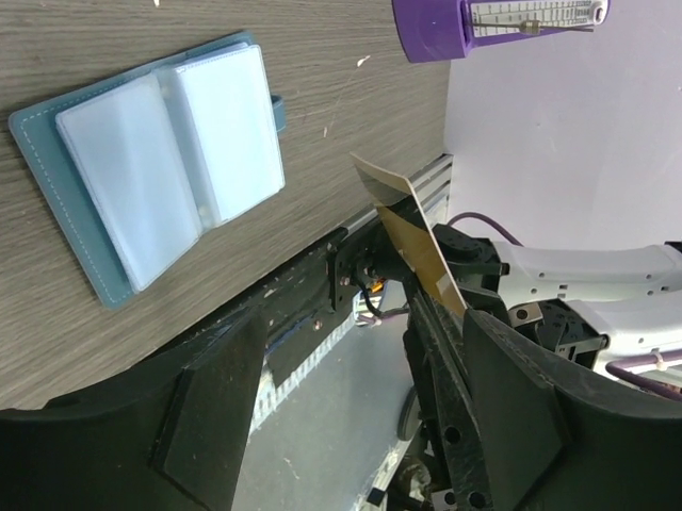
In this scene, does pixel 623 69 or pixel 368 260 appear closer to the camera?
pixel 368 260

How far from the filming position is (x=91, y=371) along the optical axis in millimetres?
252

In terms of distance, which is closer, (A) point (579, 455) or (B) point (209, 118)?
(A) point (579, 455)

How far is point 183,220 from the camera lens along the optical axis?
0.268 metres

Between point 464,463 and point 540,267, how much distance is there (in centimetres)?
29.3

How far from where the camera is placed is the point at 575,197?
2.275 ft

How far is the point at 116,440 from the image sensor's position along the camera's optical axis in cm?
6.5

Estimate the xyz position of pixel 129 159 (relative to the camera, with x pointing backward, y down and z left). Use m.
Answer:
(-0.227, -0.046, 0.101)

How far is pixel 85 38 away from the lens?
0.211m

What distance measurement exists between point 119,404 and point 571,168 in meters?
0.737

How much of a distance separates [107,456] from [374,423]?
70.0cm

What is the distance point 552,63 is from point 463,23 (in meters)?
0.253

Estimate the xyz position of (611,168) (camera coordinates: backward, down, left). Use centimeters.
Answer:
(-65.1, -12.8, -39.9)

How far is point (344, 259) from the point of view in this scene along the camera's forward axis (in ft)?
1.562

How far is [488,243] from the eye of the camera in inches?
18.83

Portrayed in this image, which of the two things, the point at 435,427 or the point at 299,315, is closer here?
the point at 435,427

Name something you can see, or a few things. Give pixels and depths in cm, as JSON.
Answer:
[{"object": "open light-blue card holder", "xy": [148, 170], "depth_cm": 23.9}]

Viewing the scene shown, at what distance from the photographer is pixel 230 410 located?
115 mm
